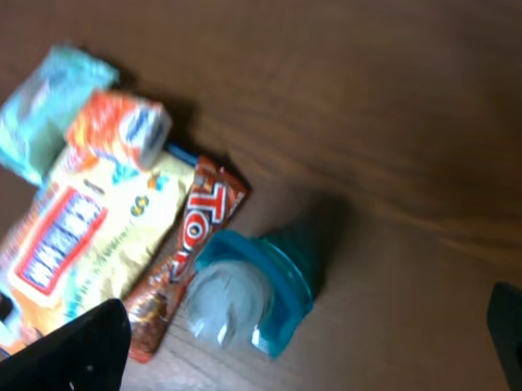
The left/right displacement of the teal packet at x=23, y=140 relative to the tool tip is 9in left.
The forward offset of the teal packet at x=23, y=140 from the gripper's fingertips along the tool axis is 9in.
